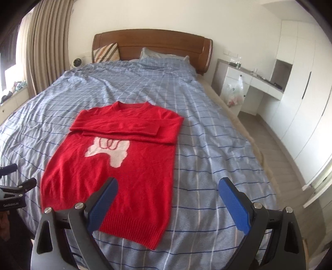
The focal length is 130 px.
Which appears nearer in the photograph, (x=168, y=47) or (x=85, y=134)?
(x=85, y=134)

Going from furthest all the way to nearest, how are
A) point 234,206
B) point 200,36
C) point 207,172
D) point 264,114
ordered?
point 264,114 → point 200,36 → point 207,172 → point 234,206

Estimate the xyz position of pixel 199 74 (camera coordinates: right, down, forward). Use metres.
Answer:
(0.476, -0.998, 1.639)

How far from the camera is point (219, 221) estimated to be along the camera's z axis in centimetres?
22.2

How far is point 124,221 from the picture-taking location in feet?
0.651

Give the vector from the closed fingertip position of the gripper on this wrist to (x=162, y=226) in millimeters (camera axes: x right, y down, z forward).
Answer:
(-10, 122, 75)

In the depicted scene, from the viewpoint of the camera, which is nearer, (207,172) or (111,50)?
(207,172)

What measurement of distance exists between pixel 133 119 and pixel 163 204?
304 millimetres

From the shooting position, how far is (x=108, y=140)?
34.6cm

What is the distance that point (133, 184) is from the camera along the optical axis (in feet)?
0.833

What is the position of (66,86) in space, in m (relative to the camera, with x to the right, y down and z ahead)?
(-0.800, -0.445, 0.703)

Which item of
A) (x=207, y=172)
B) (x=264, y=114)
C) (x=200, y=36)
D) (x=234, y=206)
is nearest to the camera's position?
(x=234, y=206)

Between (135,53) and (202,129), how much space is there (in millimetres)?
1682

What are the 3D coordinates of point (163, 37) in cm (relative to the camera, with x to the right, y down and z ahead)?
(-4.7, -144.6, 131.7)

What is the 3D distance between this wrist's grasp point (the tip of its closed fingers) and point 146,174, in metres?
0.161

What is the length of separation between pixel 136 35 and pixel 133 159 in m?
1.871

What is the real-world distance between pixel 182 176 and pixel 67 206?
0.277m

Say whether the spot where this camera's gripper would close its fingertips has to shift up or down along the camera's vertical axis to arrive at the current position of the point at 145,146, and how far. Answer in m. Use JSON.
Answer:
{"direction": "up", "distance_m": 0.026}

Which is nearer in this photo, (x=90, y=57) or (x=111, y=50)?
(x=111, y=50)

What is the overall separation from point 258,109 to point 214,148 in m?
2.481

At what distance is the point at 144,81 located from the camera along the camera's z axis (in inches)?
33.15

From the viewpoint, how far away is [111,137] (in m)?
0.350

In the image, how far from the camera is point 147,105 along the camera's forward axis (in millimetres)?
508

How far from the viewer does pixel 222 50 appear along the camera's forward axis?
4.818 feet

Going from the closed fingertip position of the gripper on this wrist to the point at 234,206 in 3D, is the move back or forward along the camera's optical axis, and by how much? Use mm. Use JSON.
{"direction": "back", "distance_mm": 59}

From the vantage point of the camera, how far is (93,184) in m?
0.228

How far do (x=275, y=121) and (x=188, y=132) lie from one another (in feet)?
7.003
